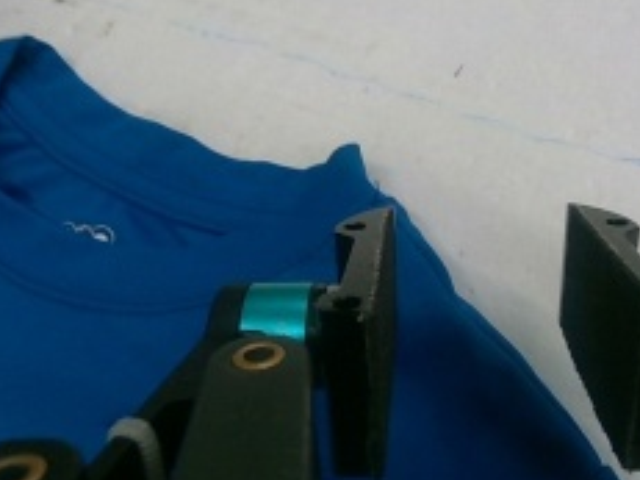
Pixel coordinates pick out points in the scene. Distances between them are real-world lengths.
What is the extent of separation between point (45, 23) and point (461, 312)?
0.196 metres

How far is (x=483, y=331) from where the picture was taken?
106mm

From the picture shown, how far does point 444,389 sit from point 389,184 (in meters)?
0.062

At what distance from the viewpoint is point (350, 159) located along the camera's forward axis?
0.146m

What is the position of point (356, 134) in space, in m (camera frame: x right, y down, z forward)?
(0.010, -0.028, 0.162)

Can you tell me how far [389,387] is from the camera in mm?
93

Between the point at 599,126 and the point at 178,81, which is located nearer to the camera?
the point at 599,126

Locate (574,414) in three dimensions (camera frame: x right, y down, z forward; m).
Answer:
(0.044, 0.030, 0.098)

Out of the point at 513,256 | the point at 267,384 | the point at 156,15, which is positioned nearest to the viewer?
the point at 267,384

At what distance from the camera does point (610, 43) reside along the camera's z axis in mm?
152

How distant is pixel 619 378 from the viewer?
0.078m

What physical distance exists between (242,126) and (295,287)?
99 mm

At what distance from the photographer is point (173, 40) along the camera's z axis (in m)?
0.206

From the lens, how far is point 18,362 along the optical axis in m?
0.153

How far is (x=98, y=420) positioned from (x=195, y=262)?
0.040 m

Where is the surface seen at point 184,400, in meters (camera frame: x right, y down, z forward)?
(-0.015, 0.019, 0.072)

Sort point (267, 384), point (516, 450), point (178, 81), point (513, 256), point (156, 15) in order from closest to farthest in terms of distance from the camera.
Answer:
point (267, 384) < point (516, 450) < point (513, 256) < point (178, 81) < point (156, 15)

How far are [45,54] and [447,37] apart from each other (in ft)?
0.425

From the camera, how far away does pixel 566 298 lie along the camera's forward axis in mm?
102

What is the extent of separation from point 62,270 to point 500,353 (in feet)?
0.369

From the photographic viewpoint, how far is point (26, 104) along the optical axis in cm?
20.1

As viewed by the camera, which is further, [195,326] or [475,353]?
[195,326]

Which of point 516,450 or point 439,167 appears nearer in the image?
point 516,450
